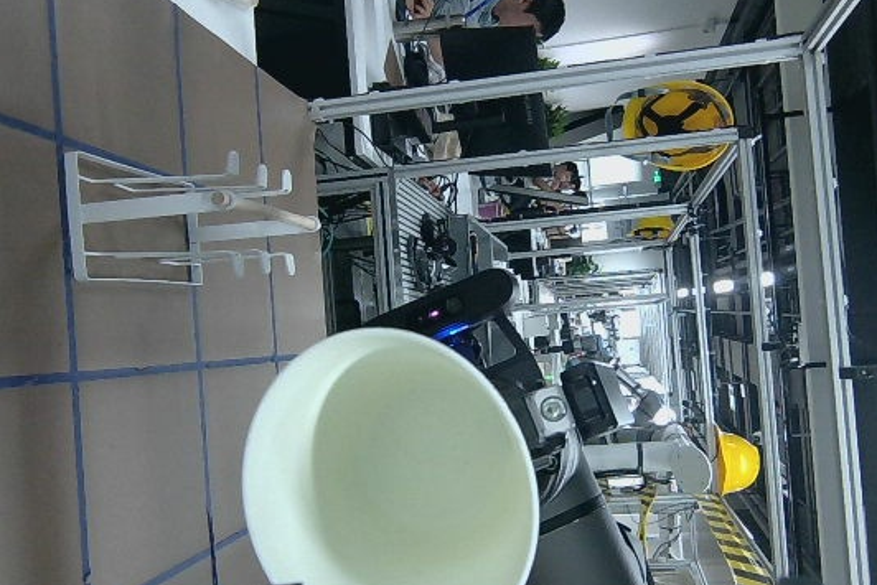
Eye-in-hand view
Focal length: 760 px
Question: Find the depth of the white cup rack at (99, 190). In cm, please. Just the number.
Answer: 82.0

